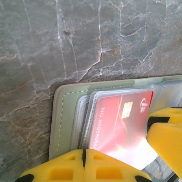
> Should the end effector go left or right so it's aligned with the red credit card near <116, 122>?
Pretty sure it's right.
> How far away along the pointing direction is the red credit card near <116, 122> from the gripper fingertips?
Around 1.5 cm forward.
